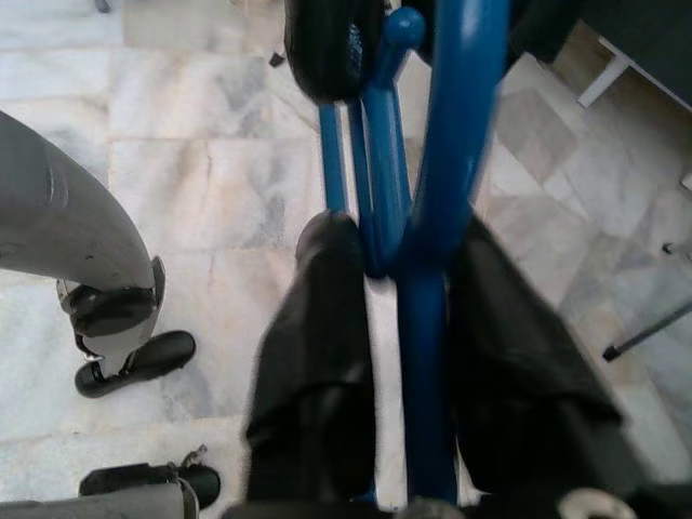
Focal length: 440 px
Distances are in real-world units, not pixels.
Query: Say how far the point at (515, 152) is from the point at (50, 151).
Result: 1090mm.
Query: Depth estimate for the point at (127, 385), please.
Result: 719mm.
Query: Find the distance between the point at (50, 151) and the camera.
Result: 258mm.
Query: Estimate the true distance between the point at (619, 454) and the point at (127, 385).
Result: 790mm.
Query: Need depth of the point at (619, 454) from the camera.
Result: 64mm.
